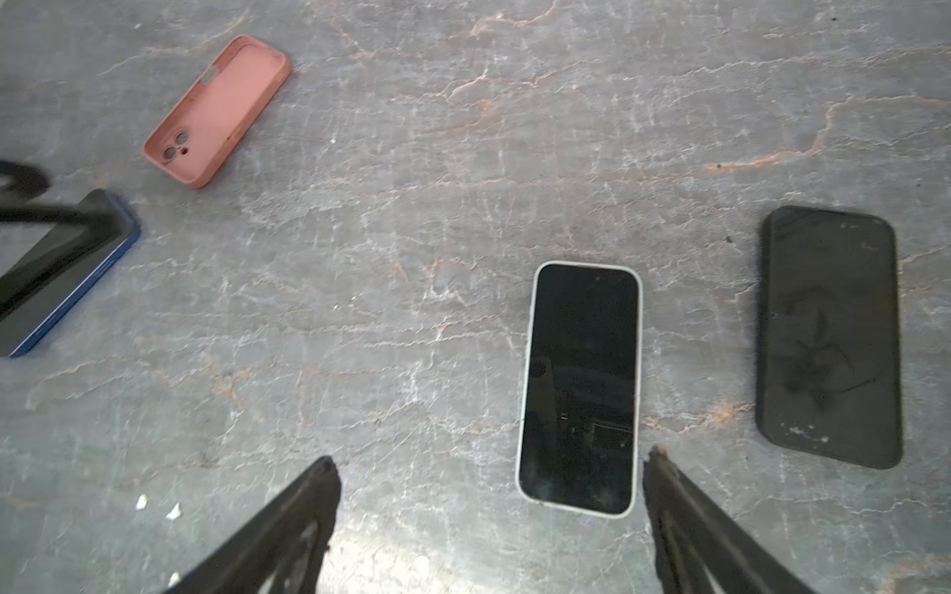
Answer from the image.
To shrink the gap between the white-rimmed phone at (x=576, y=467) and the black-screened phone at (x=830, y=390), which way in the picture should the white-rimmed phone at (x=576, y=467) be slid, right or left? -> right
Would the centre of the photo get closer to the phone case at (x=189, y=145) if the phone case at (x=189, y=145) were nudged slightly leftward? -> no
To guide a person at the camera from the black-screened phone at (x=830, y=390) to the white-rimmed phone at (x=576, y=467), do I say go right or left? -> left
